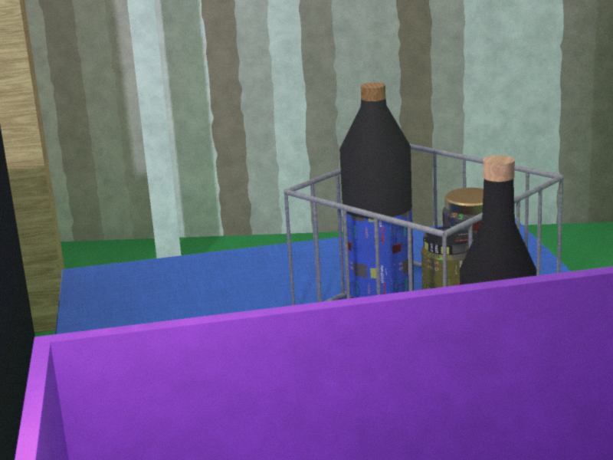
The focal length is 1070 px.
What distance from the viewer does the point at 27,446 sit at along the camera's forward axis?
74.5 cm

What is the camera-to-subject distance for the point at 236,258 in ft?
5.329

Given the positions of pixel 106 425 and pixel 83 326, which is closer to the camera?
pixel 106 425

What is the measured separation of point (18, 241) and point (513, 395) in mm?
874

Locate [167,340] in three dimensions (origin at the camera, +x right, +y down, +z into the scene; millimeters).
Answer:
(-119, 94, 912)

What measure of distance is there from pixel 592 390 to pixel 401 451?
18.9 cm

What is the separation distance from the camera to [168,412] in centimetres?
93.6

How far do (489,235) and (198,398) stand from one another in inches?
12.68

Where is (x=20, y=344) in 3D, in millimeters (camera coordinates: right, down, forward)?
(-398, 159, 1488)

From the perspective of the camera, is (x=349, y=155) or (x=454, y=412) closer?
(x=454, y=412)

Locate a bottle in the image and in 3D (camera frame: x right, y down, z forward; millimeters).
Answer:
(376, 191), at (85, -47, 1298)

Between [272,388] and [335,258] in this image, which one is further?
[335,258]

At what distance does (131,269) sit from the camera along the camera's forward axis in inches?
63.31

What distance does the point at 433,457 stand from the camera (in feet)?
3.276

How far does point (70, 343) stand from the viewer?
2.947ft

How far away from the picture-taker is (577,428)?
3.329ft

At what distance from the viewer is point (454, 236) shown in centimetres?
130.9

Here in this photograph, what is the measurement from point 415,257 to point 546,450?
0.601 m
